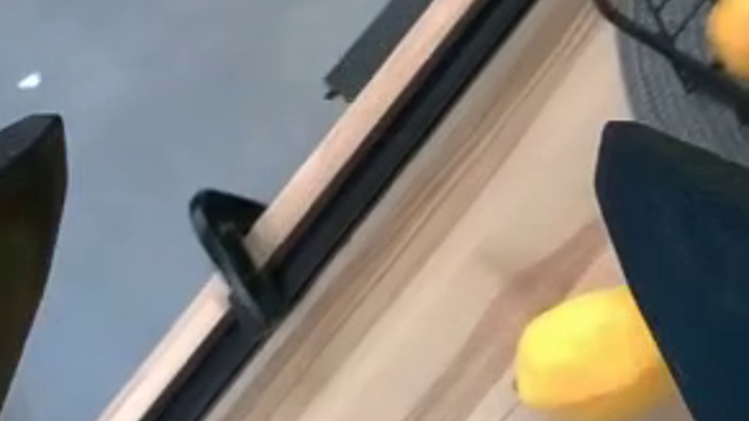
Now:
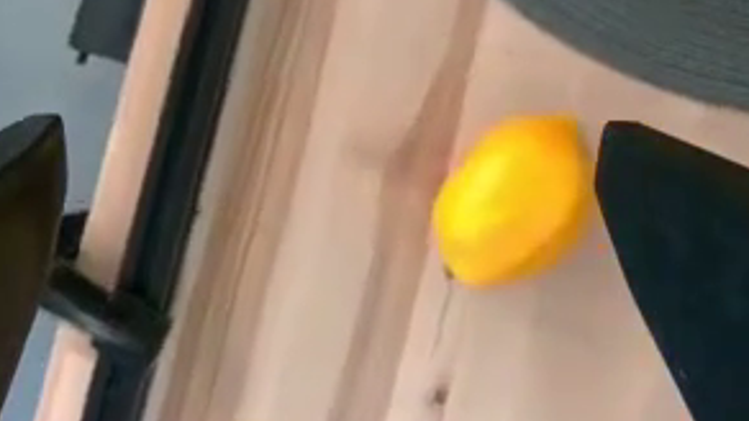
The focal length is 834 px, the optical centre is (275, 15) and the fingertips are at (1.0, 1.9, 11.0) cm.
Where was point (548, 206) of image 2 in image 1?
[615, 369]
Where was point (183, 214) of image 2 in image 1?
[335, 236]
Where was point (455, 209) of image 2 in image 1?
[542, 336]
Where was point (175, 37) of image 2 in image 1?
[384, 108]
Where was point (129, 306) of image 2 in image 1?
[264, 285]
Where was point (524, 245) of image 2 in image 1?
[585, 390]
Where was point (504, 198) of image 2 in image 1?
[584, 347]
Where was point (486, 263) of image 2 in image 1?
[547, 390]
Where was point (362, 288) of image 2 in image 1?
[447, 363]
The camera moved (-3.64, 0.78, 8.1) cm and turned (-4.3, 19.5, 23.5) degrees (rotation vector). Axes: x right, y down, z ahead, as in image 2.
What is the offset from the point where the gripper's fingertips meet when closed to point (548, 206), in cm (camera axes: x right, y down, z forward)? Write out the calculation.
In image 1: (615, 369)
Lens distortion: small
Without the rotation = (615, 369) rotated by (4.3, -19.5, -23.5) degrees = (403, 179)
Shift in x = 403 - 548 = -145 px
Pixels from centre = 403 - 275 = 128 px
Depth = (focal length × move right - pixels from centre × move ahead) / shift = (834 × (-3.64) - 128 × 8.1) / (-145) = (-3035.76 - 1036.8) / (-145) = -4072.56 / (-145) = 28.1 cm
Right of the camera = (x - centre x) × depth / focal length = (548 - 275) × 28.1 / 834 = 9.2 cm
Down from the camera = (y - centre y) × depth / focal length = (206 - 15) × 28.1 / 834 = 6.4 cm
Offset = (right, down, depth) - fingertips = (9.2, 6.4, 28.1) - (1.0, 1.9, 11.0) = (8.2, 4.5, 17.1) cm
Is that point where the fingertips would close? no
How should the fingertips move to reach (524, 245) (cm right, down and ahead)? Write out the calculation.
In image 1: (585, 390)
Lens distortion: small
Without the rotation = (585, 390) rotated by (4.3, -19.5, -23.5) degrees = (388, 208)
Shift in x = 388 - 524 = -136 px
Pixels from centre = 388 - 275 = 113 px
Depth = (focal length × move right - pixels from centre × move ahead) / shift = (834 × (-3.64) - 113 × 8.1) / (-136) = (-3035.76 - 915.3) / (-136) = -3951.06 / (-136) = 29.1 cm
Right of the camera = (x - centre x) × depth / focal length = (524 - 275) × 29.1 / 834 = 8.7 cm
Down from the camera = (y - centre y) × depth / focal length = (245 - 15) × 29.1 / 834 = 8.0 cm
Offset = (right, down, depth) - fingertips = (8.7, 8.0, 29.1) - (1.0, 1.9, 11.0) = (7.7, 6.1, 18.1) cm
Is that point where the fingertips would close? no
